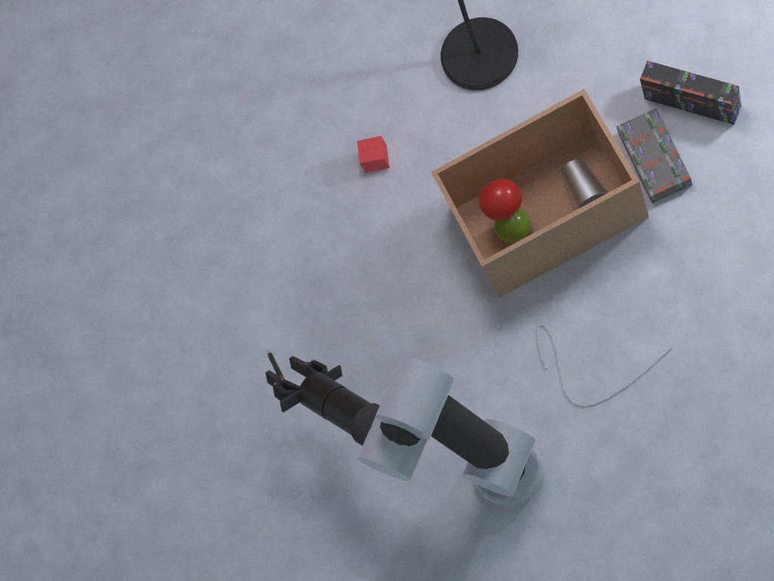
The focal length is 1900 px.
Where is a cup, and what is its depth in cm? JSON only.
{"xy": [581, 183], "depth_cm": 332.6}
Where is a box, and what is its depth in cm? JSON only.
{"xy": [654, 155], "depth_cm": 334.6}
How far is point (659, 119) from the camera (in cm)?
336.5
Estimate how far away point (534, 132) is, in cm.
330.4
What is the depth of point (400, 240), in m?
3.439
